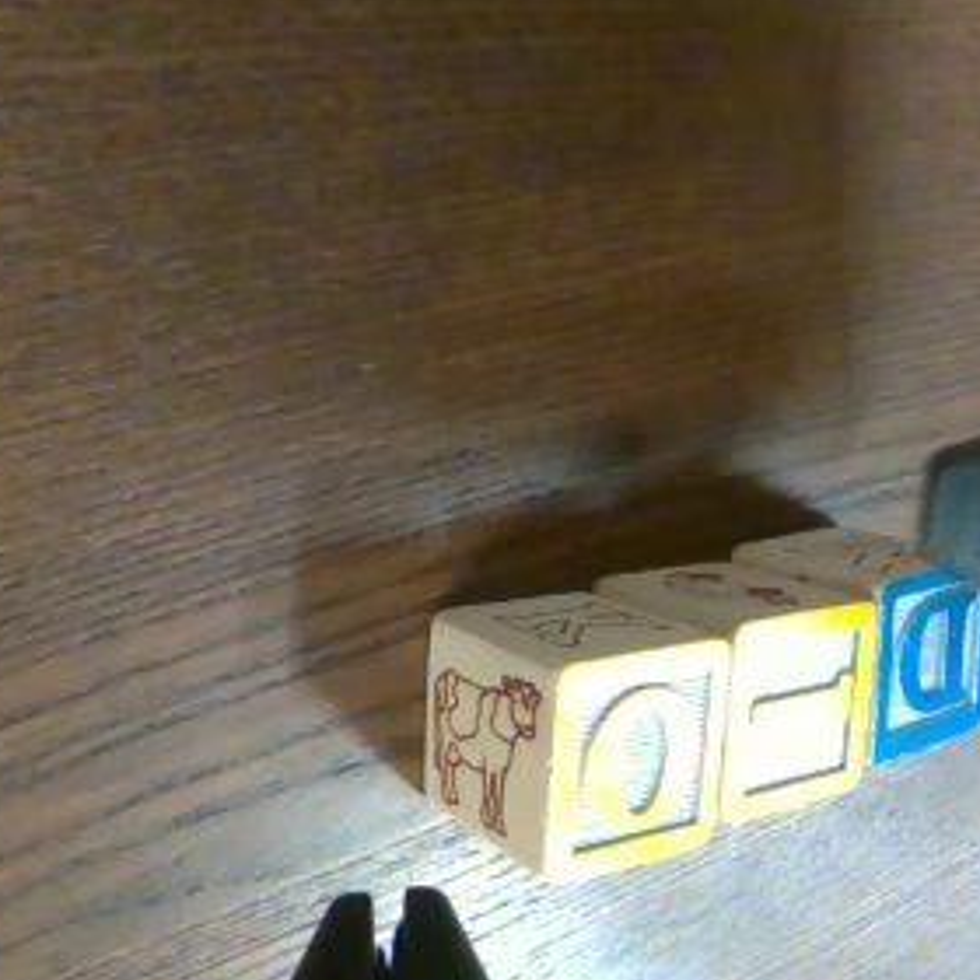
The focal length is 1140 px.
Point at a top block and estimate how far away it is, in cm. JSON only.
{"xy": [936, 610], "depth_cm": 17.7}
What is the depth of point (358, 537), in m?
0.16
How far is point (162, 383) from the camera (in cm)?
14.1
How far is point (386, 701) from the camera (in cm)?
16.6
